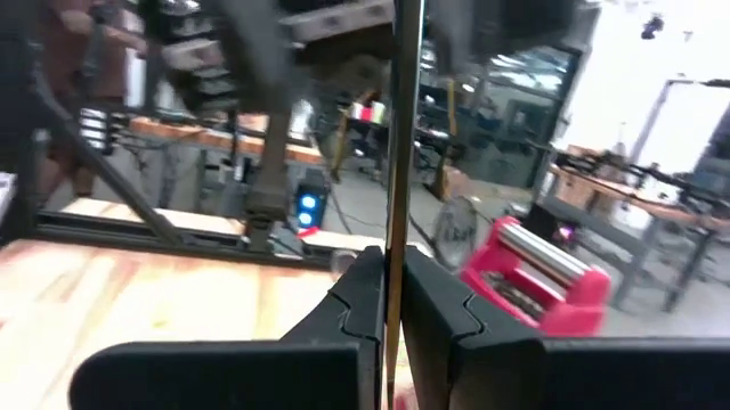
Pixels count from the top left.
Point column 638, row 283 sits 2.98m from the camera.
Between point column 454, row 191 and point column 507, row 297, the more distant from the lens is point column 454, row 191.
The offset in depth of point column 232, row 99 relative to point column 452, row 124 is -4.07m.
